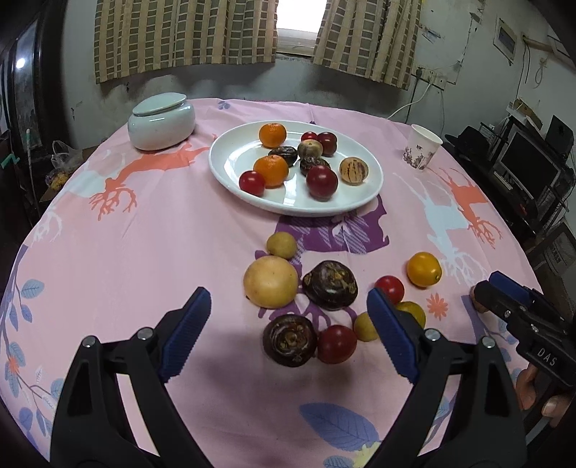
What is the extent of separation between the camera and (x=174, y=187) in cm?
26.8

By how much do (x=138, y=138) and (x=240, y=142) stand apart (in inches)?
7.50

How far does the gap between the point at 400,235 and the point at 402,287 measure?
0.329 feet

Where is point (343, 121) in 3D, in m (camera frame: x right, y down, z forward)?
(0.139, -0.268, 0.496)

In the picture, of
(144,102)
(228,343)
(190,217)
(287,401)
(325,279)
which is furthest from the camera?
(144,102)

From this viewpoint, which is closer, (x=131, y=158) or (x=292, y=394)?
(x=292, y=394)

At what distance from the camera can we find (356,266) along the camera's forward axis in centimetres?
22.3

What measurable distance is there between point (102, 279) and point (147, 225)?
84mm

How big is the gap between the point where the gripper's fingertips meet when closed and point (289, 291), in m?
0.046

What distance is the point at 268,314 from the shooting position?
17.9 cm

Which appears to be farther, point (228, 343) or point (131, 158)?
point (131, 158)

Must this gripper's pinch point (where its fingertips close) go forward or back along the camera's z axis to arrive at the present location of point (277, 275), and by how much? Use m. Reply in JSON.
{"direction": "forward", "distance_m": 0.043}

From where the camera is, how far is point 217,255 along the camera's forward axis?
0.210 m

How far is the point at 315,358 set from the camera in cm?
15.7

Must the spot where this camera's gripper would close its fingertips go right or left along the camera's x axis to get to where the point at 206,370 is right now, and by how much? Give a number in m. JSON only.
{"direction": "left", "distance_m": 0.062}

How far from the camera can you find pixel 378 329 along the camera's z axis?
9.5 cm

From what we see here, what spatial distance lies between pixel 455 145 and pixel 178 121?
130.8 cm

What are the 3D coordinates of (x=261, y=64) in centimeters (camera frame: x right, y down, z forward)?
(-12.1, -73.7, 79.4)

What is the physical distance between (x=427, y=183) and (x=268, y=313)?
0.380 metres

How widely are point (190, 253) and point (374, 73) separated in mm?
924

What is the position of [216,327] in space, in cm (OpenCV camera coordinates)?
(-5.9, 8.2, 16.3)

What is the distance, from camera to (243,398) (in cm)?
12.6

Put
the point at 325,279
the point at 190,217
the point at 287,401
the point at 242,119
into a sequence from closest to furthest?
the point at 287,401 < the point at 325,279 < the point at 190,217 < the point at 242,119

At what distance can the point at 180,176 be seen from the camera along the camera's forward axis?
0.930 ft

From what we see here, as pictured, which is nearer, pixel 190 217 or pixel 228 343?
pixel 228 343

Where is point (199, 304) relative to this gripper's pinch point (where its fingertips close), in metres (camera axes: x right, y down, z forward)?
(-0.043, 0.002, -0.033)

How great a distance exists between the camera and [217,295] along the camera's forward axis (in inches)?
7.18
